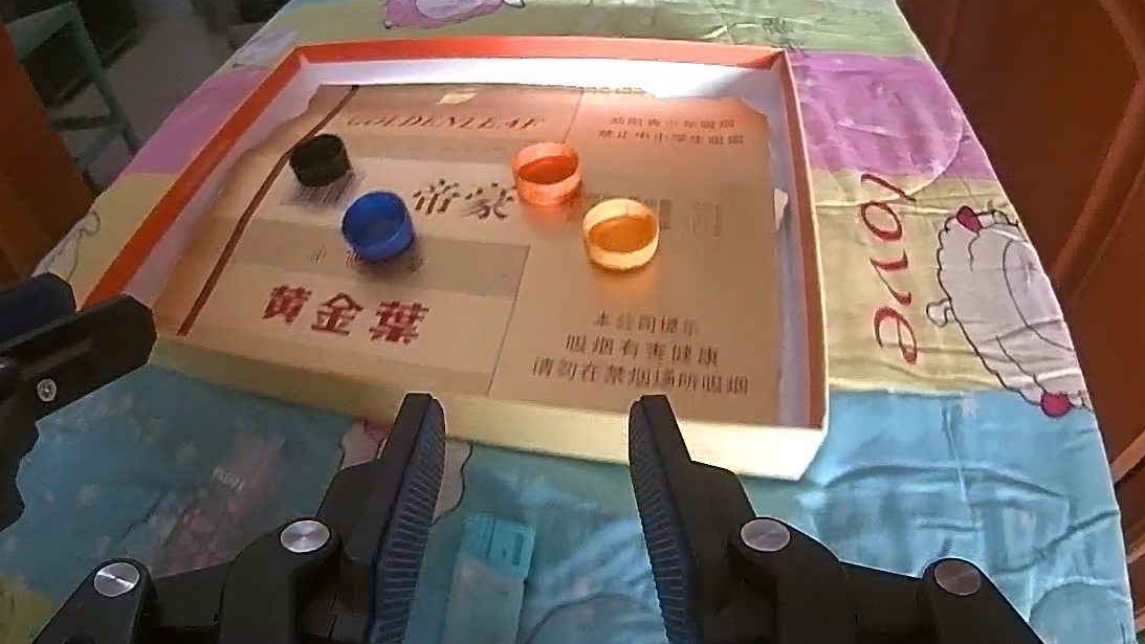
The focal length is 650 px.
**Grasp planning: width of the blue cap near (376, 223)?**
About 3.0 cm

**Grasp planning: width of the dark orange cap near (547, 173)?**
About 3.1 cm

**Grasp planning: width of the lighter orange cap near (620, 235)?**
About 3.1 cm

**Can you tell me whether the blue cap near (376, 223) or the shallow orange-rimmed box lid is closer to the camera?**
The shallow orange-rimmed box lid

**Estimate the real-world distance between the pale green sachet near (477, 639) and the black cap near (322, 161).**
About 23.2 cm

